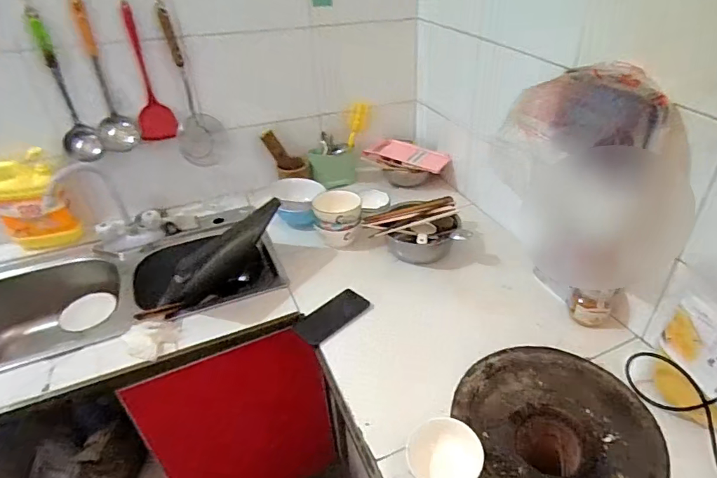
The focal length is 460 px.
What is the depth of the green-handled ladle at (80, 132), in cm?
104.4
